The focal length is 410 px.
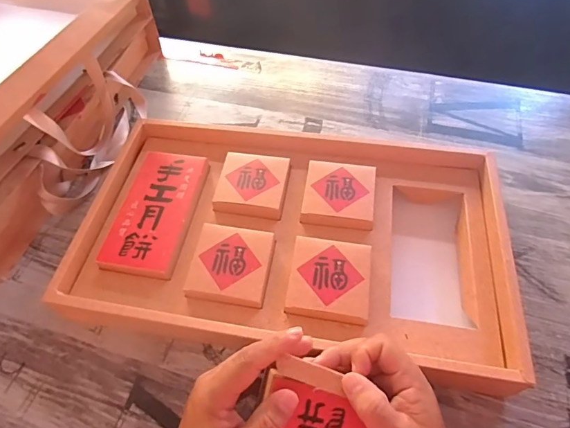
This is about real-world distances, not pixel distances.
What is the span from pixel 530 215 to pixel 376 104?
275 millimetres

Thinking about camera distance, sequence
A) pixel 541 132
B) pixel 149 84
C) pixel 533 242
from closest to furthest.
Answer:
pixel 533 242
pixel 541 132
pixel 149 84

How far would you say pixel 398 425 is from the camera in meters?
0.308

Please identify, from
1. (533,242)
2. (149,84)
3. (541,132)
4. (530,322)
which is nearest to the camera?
(530,322)

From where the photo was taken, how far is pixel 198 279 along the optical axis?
44.3 centimetres

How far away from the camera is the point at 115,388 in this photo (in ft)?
1.433

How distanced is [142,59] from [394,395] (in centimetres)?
70.9

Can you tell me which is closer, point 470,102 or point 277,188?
point 277,188

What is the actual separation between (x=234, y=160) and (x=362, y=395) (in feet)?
1.081

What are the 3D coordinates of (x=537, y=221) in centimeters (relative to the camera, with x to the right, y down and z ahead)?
(32.0, 0.8, 53.6)

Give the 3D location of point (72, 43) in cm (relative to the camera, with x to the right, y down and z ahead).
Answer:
(-26.3, -21.1, 49.2)

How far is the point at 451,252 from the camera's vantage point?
20.13 inches

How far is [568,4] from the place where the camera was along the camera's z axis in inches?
42.26

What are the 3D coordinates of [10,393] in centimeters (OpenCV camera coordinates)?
(-29.1, 19.0, 43.6)

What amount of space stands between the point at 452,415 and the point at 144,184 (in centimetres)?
42.7

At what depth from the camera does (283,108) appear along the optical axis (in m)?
0.670

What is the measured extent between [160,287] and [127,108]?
0.361 metres

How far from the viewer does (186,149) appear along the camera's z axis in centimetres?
58.5

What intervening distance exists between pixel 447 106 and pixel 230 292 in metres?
0.463

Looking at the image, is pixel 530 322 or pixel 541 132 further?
pixel 541 132

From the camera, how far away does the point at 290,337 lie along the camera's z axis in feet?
1.087

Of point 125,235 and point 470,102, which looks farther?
point 470,102

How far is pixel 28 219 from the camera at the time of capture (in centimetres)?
53.7
